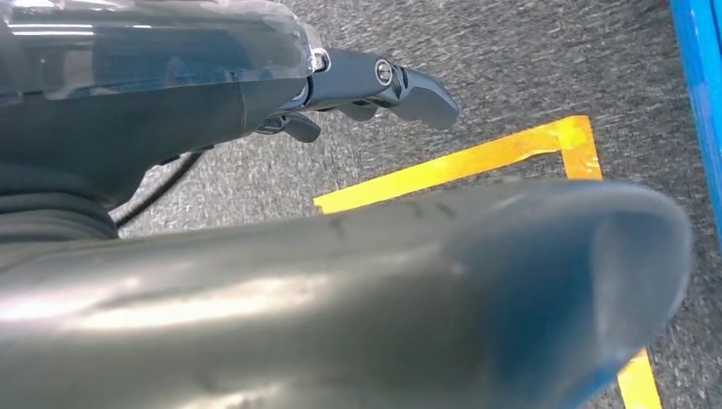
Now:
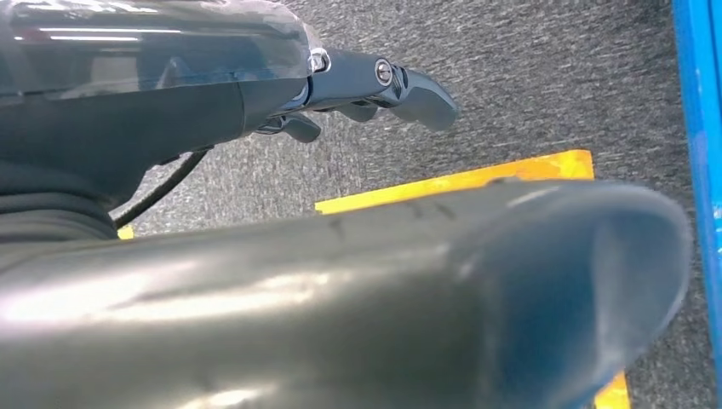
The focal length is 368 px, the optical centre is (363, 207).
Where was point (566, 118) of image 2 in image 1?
[560, 85]
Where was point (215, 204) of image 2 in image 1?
[215, 210]
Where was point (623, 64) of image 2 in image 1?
[614, 21]
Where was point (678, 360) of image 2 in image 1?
[698, 322]
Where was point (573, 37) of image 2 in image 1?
[559, 0]
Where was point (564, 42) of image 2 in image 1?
[550, 5]
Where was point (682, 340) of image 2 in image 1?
[700, 301]
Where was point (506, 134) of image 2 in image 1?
[500, 107]
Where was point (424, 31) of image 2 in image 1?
[406, 11]
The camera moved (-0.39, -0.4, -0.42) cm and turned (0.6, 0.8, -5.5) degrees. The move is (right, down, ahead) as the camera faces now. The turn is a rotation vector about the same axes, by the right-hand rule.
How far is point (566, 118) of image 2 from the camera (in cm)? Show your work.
In image 1: (560, 85)
Lens distortion: small
Without the rotation = (560, 85) rotated by (-0.6, -0.8, 5.5) degrees = (563, 109)
Shift in y = 109 - 118 = -9 px, too small to triangulate
Depth by eye ~ 19.8 cm
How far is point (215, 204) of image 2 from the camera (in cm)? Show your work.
In image 1: (215, 210)
Lens distortion: small
Without the rotation = (215, 210) rotated by (-0.6, -0.8, 5.5) degrees = (209, 199)
Shift in x = 209 - 215 = -6 px, too small to triangulate
Depth by eye ~ 33.0 cm
